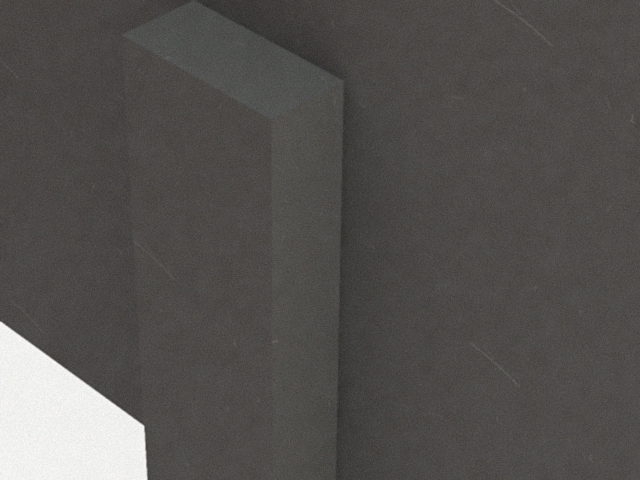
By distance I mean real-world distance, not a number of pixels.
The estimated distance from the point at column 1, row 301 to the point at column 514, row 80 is 28.2 cm.
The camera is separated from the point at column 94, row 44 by 57.9 cm.
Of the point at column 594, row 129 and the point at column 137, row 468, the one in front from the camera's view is the point at column 594, row 129.
